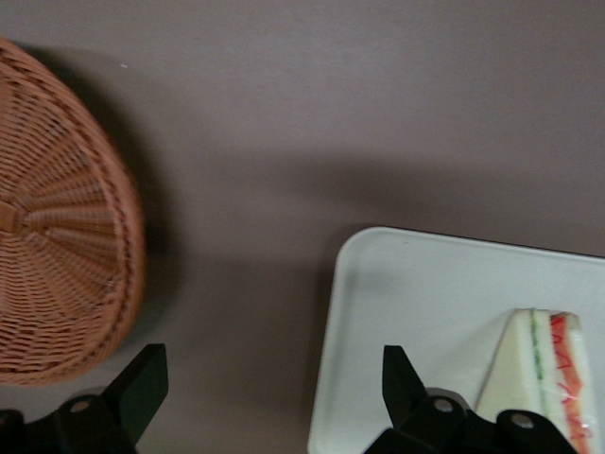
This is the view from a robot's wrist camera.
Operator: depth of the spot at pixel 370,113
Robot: It's about 27.0 centimetres away.
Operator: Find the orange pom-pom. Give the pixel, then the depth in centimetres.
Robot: I can't answer that: there isn't an orange pom-pom in the photo.
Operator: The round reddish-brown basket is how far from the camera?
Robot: 31.4 centimetres or so.
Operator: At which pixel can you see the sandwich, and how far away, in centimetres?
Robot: 548,374, 27.9 centimetres
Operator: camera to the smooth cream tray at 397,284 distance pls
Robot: About 30.8 centimetres from the camera.
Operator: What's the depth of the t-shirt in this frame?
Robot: I don't see any t-shirt in this image.
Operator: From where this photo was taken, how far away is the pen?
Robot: I can't answer that: there isn't a pen in the photo.
